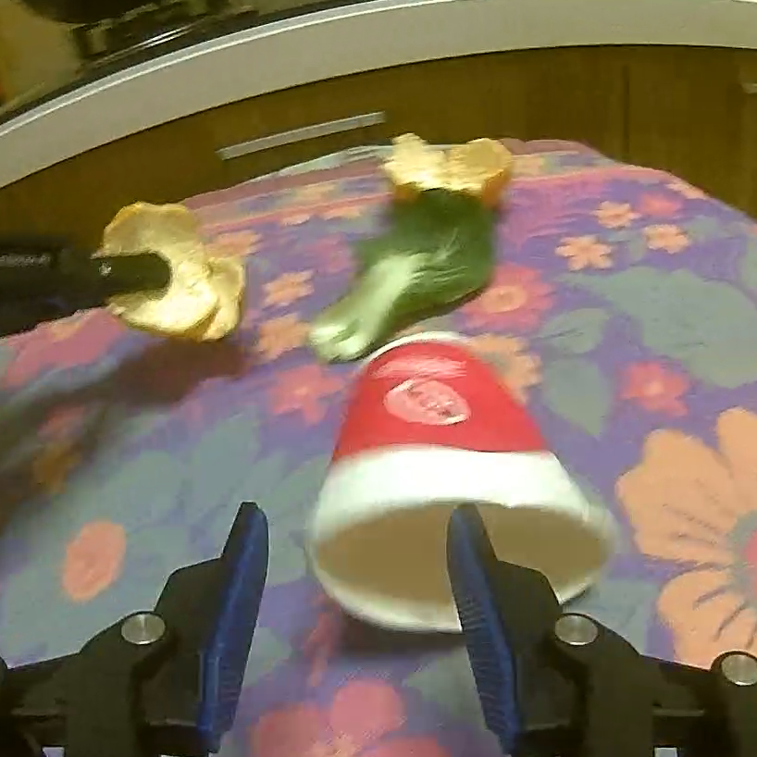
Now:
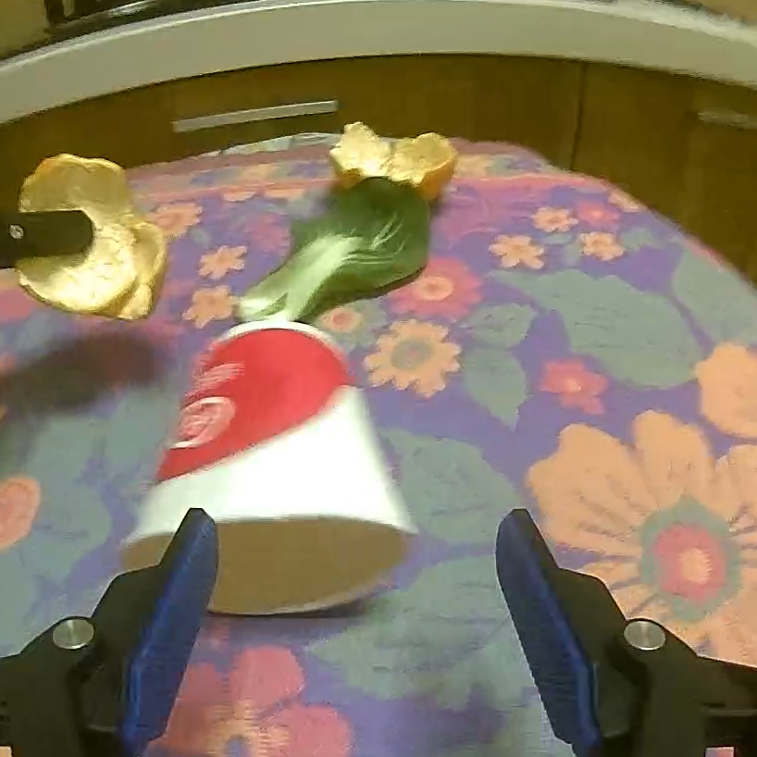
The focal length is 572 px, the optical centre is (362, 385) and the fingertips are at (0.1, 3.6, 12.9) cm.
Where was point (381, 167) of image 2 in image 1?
[437, 178]
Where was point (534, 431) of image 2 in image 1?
[620, 441]
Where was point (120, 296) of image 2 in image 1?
[203, 320]
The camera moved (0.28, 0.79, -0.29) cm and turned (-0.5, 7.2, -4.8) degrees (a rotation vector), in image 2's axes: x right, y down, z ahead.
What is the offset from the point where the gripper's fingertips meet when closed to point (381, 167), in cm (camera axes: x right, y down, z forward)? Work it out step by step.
Match in image 1: (437, 178)
Lens distortion: too large to triangulate
Depth ≈ 31.8 cm
Right of the camera ≈ 1.1 cm
Down from the camera ≈ -12.7 cm
Offset = (right, down, depth) − fingertips = (1.1, -12.7, 31.8) − (0.1, 3.6, 12.9) = (1.0, -16.3, 18.9) cm
Between the fingers? no
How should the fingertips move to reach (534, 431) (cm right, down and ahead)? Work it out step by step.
Match in image 1: (620, 441)
Lens distortion: too large to triangulate
Depth ≈ 20.3 cm
Right of the camera ≈ 6.3 cm
Down from the camera ≈ 1.7 cm
Offset = (right, down, depth) − fingertips = (6.3, 1.7, 20.3) − (0.1, 3.6, 12.9) = (6.2, -1.9, 7.4) cm
Between the fingers? no
